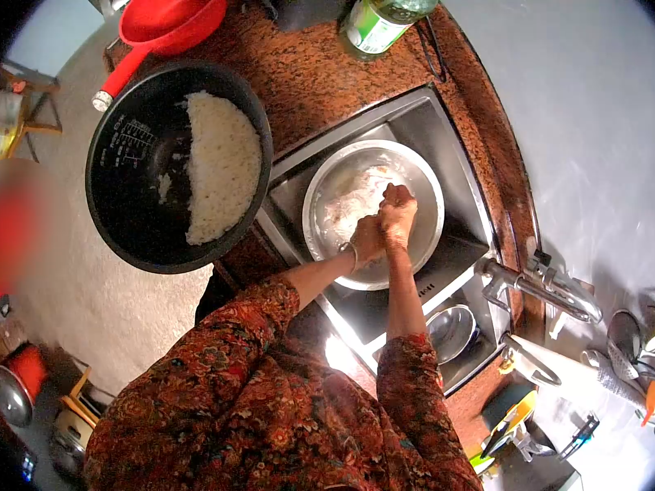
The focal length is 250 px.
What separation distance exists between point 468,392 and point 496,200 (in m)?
0.630

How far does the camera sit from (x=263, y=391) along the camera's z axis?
0.610 feet

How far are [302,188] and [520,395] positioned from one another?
1.142 meters

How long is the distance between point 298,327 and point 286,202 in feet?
0.970

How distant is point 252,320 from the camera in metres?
0.268

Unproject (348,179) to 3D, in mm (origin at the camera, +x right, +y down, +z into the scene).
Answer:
(50, -162, 606)

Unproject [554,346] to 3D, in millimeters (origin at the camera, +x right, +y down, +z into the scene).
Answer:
(733, 330, 518)

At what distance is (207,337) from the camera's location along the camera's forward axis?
0.713ft

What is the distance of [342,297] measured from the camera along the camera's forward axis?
27.25 inches

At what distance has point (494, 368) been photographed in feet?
2.102

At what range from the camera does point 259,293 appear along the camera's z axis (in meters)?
0.299

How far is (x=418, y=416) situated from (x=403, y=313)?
0.165 m

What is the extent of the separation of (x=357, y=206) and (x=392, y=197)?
0.632 ft

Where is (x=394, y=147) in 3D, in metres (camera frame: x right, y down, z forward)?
(0.146, -0.218, 0.516)

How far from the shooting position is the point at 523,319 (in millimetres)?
593

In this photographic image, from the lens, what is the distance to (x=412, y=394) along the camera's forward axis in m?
0.272

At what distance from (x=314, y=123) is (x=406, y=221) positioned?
8.75 inches

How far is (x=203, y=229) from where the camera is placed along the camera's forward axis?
1.005 ft
